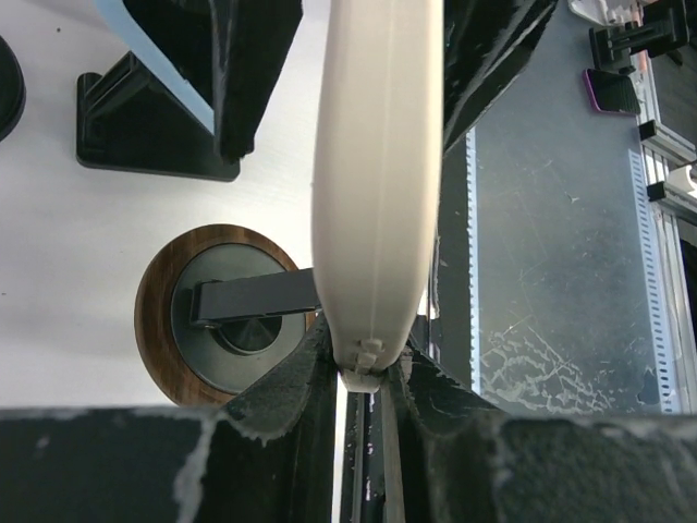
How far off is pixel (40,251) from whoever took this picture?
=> around 12.1 in
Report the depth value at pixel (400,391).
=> around 3.4 in
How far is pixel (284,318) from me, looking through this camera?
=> around 9.0 in
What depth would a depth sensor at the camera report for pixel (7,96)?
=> around 12.2 in
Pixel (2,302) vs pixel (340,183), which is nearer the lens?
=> pixel (340,183)
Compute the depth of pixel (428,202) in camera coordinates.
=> around 2.8 in
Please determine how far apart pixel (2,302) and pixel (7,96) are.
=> around 5.3 in
